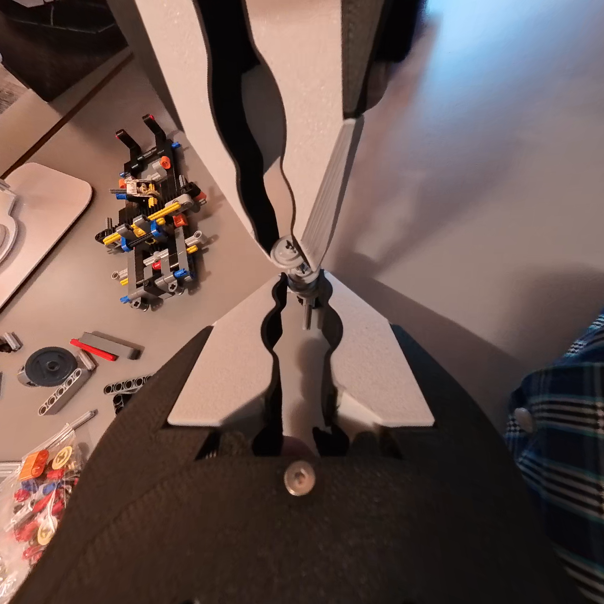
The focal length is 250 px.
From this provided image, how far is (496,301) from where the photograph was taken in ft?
0.480

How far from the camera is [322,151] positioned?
0.078 m

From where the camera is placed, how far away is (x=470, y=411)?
65 mm

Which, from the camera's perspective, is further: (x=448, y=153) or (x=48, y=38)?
(x=48, y=38)

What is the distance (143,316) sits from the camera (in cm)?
19.9

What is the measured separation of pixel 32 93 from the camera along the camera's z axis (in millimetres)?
407

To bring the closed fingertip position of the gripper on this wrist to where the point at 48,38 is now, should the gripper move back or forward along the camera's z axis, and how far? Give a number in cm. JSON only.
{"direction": "forward", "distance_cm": 18.9}

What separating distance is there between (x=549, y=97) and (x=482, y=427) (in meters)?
0.260

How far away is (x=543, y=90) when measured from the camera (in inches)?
7.50

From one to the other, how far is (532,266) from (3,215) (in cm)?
49.0

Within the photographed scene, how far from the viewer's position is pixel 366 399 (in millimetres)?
68

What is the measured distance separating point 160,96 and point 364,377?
121 mm

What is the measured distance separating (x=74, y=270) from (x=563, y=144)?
15.86 inches

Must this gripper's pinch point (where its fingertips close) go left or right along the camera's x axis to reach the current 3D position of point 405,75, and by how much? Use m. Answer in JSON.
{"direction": "right", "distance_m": 0.094}

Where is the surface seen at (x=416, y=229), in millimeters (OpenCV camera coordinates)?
(78, -50, 174)

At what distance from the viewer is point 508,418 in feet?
0.414

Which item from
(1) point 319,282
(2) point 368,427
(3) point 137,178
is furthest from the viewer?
(3) point 137,178

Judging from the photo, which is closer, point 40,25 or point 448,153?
point 448,153

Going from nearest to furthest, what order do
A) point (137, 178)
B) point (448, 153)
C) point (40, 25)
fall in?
point (448, 153) < point (137, 178) < point (40, 25)

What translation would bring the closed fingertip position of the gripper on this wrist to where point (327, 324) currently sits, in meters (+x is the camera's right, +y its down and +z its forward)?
(0.010, 0.025, -0.048)

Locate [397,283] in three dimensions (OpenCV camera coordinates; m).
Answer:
(0.062, -0.012, 0.163)

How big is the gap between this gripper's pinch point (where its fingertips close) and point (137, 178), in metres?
0.234

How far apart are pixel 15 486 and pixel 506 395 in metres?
0.299

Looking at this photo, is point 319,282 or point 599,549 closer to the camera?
point 599,549

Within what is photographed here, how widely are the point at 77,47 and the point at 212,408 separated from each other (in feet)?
1.881

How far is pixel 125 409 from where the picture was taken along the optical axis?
2.59 inches

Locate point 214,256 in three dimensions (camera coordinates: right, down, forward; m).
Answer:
(-0.071, -0.037, 0.205)
